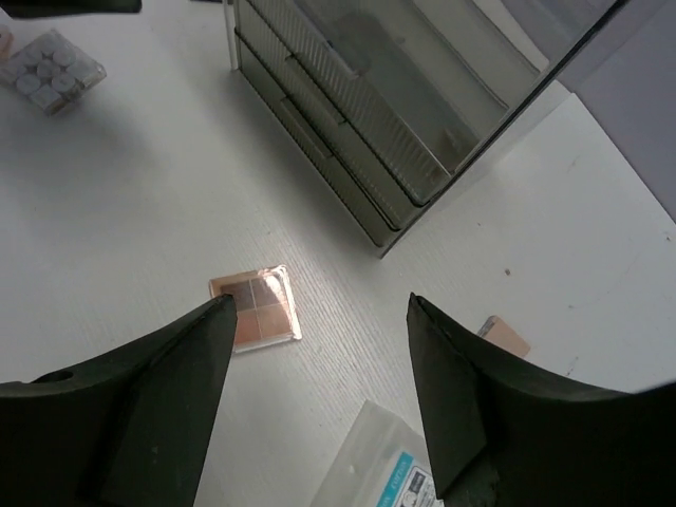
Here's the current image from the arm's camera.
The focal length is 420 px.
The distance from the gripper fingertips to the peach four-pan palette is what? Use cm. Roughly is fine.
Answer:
22
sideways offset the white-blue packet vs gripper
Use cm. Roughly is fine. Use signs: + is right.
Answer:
+5
